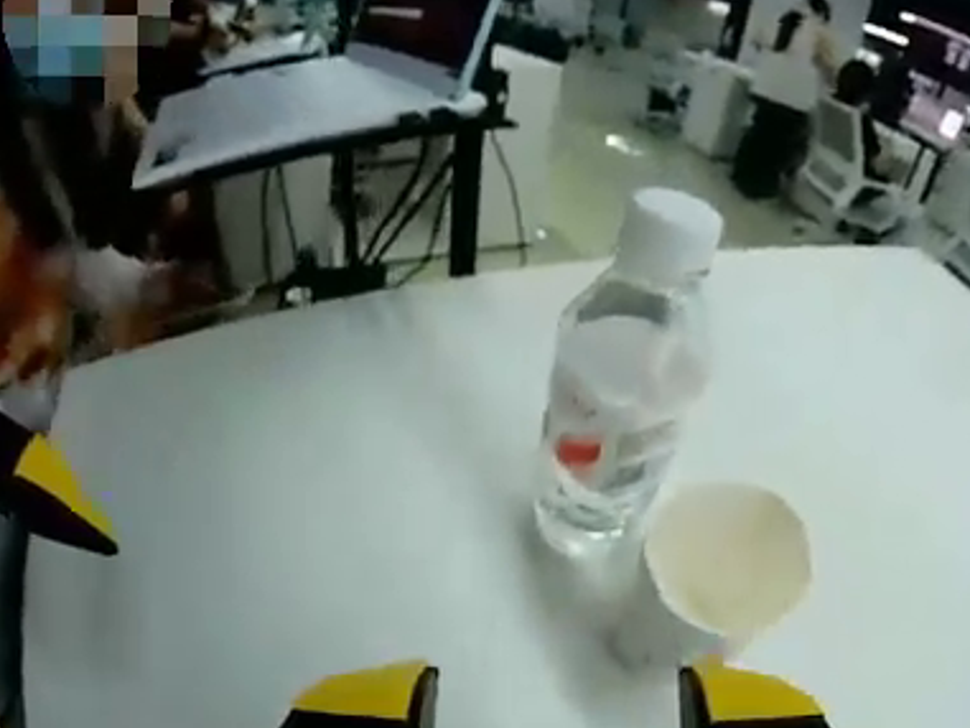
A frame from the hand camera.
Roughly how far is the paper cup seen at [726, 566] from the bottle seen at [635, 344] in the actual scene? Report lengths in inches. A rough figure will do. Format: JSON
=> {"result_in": 4}
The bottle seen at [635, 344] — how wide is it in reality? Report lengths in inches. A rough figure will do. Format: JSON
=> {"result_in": 2}
